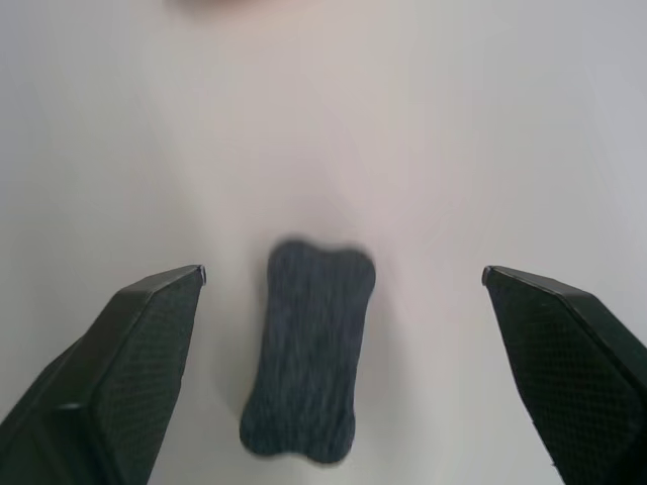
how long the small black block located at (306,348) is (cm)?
6.5
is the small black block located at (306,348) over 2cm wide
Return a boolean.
true
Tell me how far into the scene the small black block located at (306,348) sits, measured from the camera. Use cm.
12.5
